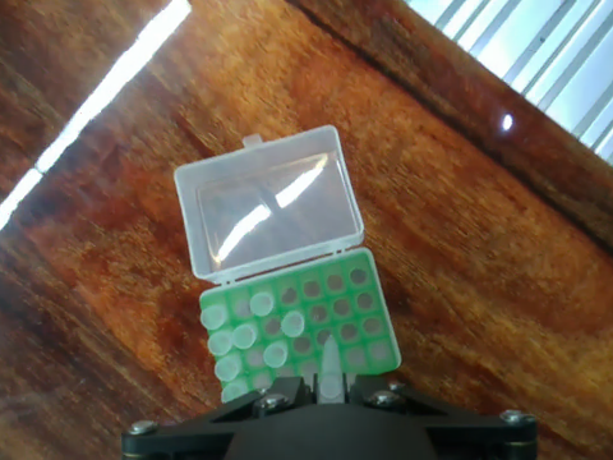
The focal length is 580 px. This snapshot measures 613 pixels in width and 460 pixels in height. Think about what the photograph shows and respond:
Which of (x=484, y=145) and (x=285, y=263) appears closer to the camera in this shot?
(x=285, y=263)

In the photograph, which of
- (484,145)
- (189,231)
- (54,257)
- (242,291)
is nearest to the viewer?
(242,291)

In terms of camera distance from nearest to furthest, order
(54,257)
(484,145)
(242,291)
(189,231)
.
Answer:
(242,291) → (189,231) → (484,145) → (54,257)

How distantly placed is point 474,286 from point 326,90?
226 millimetres

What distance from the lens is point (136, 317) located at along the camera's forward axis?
548mm

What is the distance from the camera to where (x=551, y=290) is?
51.3cm

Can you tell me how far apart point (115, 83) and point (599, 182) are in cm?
45.4

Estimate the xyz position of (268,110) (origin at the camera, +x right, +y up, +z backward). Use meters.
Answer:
(-0.035, 0.111, -0.537)

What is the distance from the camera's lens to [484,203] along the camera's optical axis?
0.52 m

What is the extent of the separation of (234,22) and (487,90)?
24.2 centimetres

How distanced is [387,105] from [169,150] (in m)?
0.21

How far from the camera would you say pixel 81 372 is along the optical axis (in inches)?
21.75

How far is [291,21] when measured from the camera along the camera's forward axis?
21.07 inches

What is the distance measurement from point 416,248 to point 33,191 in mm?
361

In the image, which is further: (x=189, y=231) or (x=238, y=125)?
(x=238, y=125)

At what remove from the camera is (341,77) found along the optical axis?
0.53 m

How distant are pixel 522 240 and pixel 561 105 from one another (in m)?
0.13

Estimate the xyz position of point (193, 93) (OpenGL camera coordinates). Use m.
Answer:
(-0.105, 0.127, -0.543)

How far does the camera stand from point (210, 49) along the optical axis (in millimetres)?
542

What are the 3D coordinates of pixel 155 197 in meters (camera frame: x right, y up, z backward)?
(-0.141, 0.030, -0.547)

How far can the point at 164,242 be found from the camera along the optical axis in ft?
1.79

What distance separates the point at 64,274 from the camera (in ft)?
1.82

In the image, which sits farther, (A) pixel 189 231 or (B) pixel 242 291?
(A) pixel 189 231
